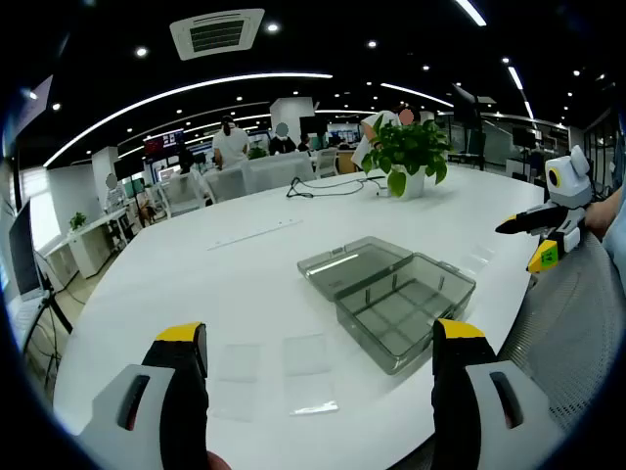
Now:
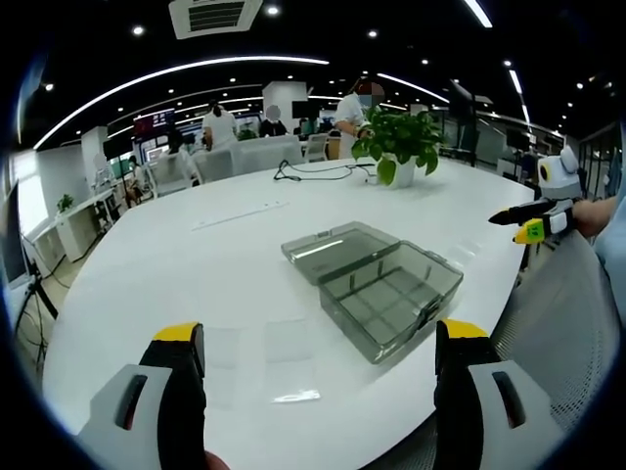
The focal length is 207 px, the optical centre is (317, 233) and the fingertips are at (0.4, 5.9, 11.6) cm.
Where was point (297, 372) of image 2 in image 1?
[316, 385]
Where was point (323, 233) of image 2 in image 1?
[337, 249]
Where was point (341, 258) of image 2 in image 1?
[357, 274]
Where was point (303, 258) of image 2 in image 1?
[318, 273]
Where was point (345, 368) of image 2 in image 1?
[362, 380]
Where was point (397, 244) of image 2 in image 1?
[410, 256]
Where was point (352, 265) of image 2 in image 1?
[367, 280]
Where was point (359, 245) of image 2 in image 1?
[373, 259]
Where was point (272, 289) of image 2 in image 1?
[289, 306]
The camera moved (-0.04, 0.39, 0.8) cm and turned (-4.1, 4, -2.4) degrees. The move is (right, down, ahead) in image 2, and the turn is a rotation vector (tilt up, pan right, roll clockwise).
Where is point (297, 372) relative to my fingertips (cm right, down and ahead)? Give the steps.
Match in image 1: (316, 385)
Lens distortion: too large to triangulate
Depth ≈ 17.6 cm
Right of the camera ≈ -2.1 cm
Down from the camera ≈ 14.3 cm
From the fingertips = (right, down, depth) - fingertips = (-2.1, 14.3, 17.6) - (0.4, 5.9, 11.6) = (-2.5, 8.4, 6.0) cm
Between the fingers? no
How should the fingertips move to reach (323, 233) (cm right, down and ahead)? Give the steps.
Match in image 1: (337, 249)
Lens distortion: small
Corrected for the turn = (337, 249) rotated by (4.1, -4, 2.4) degrees = (322, 235)
Disparity in y = 235 - 233 = 2 px, too small to triangulate
Depth ≈ 37.1 cm
Right of the camera = (x - centre x) × depth / focal length = (323 - 317) × 37.1 / 207 = 1.1 cm
Down from the camera = (y - centre y) × depth / focal length = (233 - 233) × 37.1 / 207 = 0.0 cm
From the fingertips = (right, down, depth) - fingertips = (1.1, 0.0, 37.1) - (0.4, 5.9, 11.6) = (0.7, -5.9, 25.5) cm
Between the fingers? no
